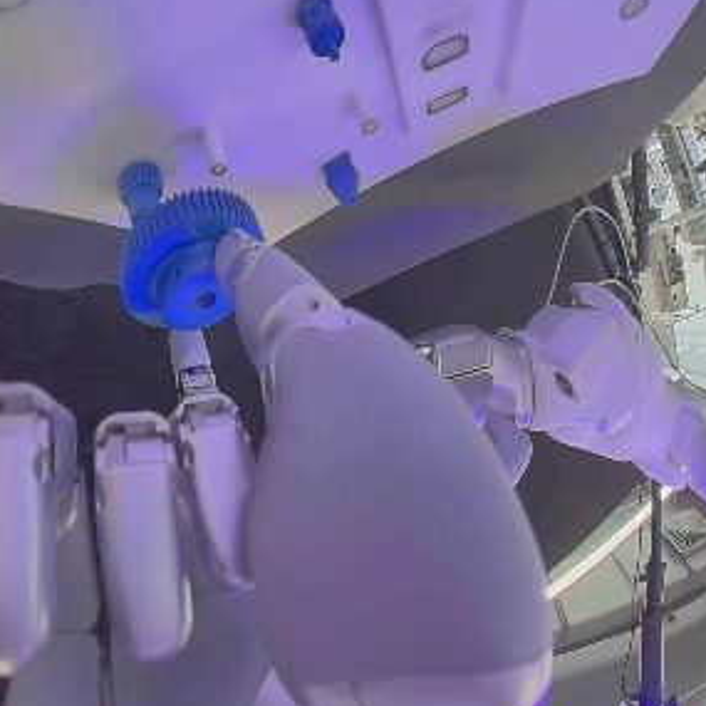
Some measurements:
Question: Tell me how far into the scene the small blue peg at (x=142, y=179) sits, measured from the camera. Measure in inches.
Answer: 5 inches, roughly.

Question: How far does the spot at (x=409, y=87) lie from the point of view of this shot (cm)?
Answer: Its depth is about 16 centimetres.

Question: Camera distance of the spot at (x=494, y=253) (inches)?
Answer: Around 27 inches.

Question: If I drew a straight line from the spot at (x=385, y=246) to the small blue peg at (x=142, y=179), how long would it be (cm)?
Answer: About 38 centimetres apart.

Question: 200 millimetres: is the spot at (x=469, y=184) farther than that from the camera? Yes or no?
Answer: yes

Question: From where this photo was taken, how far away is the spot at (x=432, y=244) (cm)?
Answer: About 56 centimetres.

